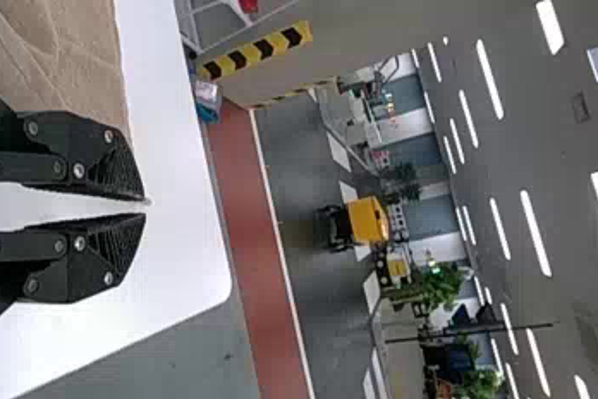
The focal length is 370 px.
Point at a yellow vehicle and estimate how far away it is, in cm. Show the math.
Pixel: (356, 219)
Edge pixels: (331, 229), (386, 217)
Size in pixels = √((386 - 331)² + (229 - 217)²) = 56 px
True size ≈ 72.8 cm
Distance from the camera = focal length × true size / size in pixels = 370 × 72.8 / 56 = 481.0 cm
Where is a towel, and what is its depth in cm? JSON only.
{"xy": [38, 47], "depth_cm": 34.7}
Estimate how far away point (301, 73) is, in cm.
271.7
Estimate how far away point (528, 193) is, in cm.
544.7
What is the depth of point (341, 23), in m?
2.193
